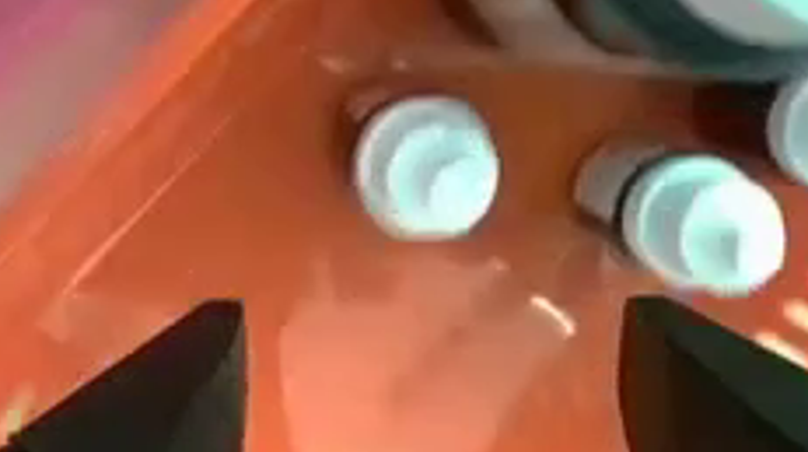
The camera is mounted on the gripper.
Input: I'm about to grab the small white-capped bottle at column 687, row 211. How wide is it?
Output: about 1.8 centimetres
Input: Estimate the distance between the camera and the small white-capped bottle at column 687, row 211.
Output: about 14.8 centimetres
